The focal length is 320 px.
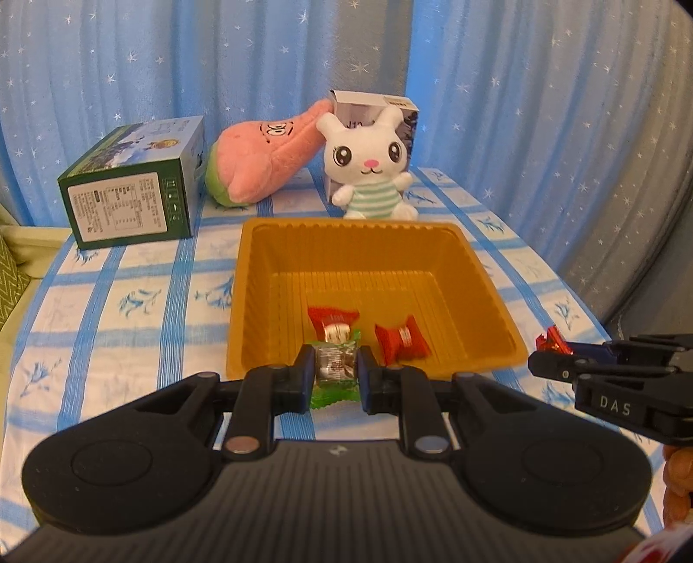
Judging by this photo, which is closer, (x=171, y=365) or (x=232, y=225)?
(x=171, y=365)

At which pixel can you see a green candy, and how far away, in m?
[334,368], 0.139 m

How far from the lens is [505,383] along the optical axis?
1.033ft

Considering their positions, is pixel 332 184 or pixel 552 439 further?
pixel 332 184

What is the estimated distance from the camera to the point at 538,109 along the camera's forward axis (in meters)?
0.615

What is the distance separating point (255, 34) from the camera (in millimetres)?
554

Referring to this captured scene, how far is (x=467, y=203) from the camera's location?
2.048 ft

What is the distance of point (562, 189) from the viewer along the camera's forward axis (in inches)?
31.35

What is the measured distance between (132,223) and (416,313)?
415mm

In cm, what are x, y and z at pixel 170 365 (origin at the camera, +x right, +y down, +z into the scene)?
(-17.2, 9.4, 29.2)

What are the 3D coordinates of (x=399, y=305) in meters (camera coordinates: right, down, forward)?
(0.075, 0.038, 0.389)

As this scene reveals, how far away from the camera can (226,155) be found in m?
0.466

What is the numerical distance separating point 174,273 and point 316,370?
0.330 m

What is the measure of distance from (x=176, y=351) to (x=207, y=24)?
2.265ft

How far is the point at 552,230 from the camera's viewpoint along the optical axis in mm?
893

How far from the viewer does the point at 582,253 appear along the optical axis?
99.0 centimetres

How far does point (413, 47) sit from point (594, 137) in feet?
1.984

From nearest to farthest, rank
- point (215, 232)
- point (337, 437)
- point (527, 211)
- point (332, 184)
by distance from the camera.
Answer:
1. point (337, 437)
2. point (215, 232)
3. point (332, 184)
4. point (527, 211)
